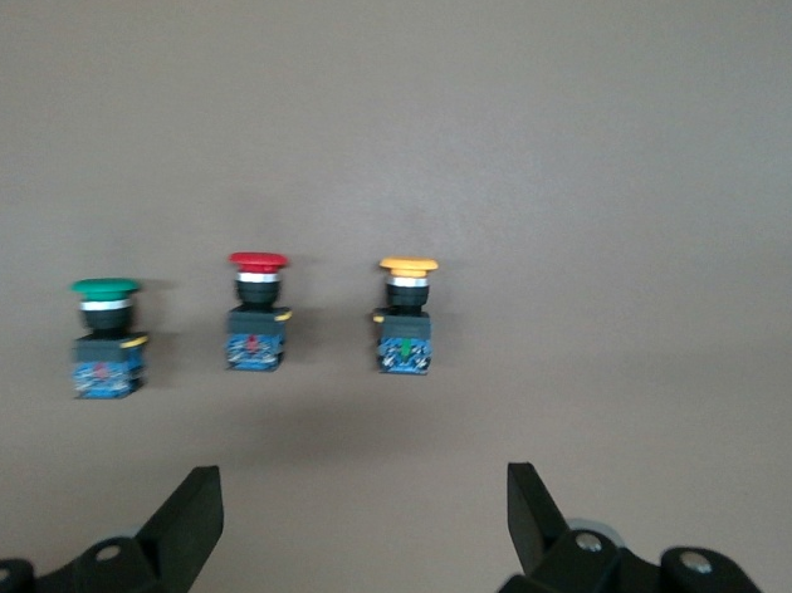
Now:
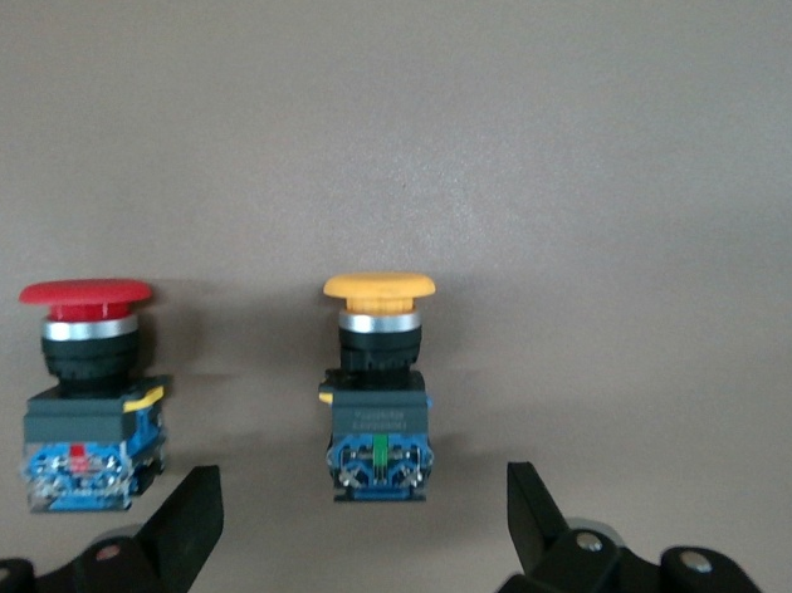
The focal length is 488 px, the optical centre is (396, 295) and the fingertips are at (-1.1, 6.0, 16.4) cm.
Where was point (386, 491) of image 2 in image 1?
[406, 369]
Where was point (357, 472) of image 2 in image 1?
[392, 358]
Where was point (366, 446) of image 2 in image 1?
[398, 344]
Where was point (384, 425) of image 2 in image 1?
[408, 333]
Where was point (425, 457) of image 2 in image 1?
[428, 352]
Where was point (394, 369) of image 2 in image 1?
[414, 306]
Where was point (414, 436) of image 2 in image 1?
[423, 341]
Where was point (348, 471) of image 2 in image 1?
[388, 358]
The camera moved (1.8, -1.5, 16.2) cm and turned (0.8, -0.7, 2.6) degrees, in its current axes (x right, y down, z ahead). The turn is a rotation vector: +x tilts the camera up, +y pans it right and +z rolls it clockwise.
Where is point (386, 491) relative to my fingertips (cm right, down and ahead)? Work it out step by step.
Same point in image 1: (406, 369)
Lens distortion: small
Corrected for the turn = (406, 369) rotated by (-0.8, 0.7, -2.6) degrees = (416, 375)
Shift in y = 375 - 491 = -116 px
Pixels from centre = 375 - 295 = 80 px
Depth = (focal length · move down - pixels from centre · move ahead) / shift = (488 · (-1.5) - 80 · 16.2) / (-116) = (-732 - 1296) / (-116) = -2028 / (-116) = 17.5 cm
Right of the camera = (x - centre x) · depth / focal length = (386 - 396) · 17.5 / 488 = -0.4 cm
Down from the camera = (y - centre y) · depth / focal length = (491 - 295) · 17.5 / 488 = 7.0 cm
From the fingertips = (right, down, depth) - fingertips = (-0.4, 7.0, 17.5) - (-1.1, 6.0, 16.4) = (0.7, 1.0, 1.1) cm
Is that point where the fingertips would close? maybe
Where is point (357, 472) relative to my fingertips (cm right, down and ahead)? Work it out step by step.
Same point in image 1: (392, 358)
Lens distortion: small
Corrected for the turn = (392, 358) rotated by (-0.8, 0.7, -2.6) degrees = (401, 365)
Shift in y = 365 - 472 = -107 px
Pixels from centre = 365 - 295 = 70 px
Depth = (focal length · move down - pixels from centre · move ahead) / shift = (488 · (-1.5) - 70 · 16.2) / (-107) = (-732 - 1134) / (-107) = -1866 / (-107) = 17.4 cm
Right of the camera = (x - centre x) · depth / focal length = (357 - 396) · 17.4 / 488 = -1.4 cm
Down from the camera = (y - centre y) · depth / focal length = (472 - 295) · 17.4 / 488 = 6.3 cm
From the fingertips = (right, down, depth) - fingertips = (-1.4, 6.3, 17.4) - (-1.1, 6.0, 16.4) = (-0.3, 0.3, 1.0) cm
Is that point where the fingertips would close? maybe
